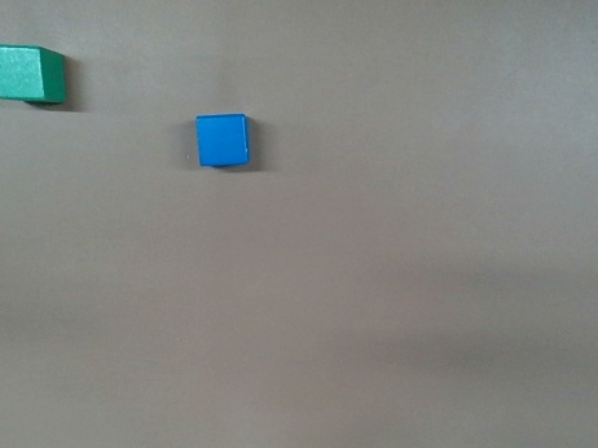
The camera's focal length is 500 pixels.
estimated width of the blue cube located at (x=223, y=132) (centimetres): 4.9
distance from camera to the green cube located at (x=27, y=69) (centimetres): 49.0
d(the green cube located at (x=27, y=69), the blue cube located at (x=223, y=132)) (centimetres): 20.2
